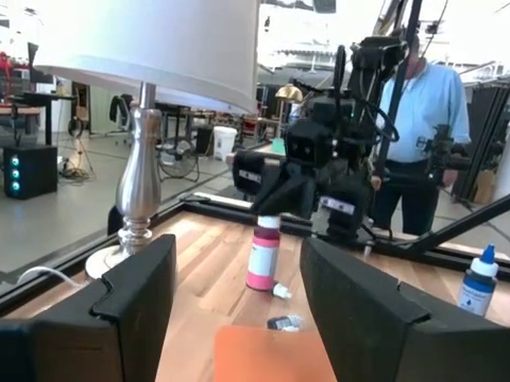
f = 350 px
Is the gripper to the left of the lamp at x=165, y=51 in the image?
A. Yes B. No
B. No

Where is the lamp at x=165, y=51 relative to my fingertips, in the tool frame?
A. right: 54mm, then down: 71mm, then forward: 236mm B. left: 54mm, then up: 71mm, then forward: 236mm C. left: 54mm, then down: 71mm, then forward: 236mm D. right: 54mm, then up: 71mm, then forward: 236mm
B. left: 54mm, then up: 71mm, then forward: 236mm

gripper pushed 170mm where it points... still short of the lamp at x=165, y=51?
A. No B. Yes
B. Yes

